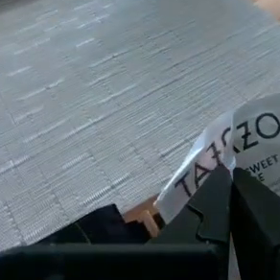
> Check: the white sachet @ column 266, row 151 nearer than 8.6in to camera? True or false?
true
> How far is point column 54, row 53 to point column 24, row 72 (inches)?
1.1
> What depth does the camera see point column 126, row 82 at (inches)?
9.6
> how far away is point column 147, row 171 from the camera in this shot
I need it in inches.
7.9
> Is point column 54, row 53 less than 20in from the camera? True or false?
true
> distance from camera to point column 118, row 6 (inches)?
11.6
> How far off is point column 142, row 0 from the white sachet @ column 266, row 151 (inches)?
9.3
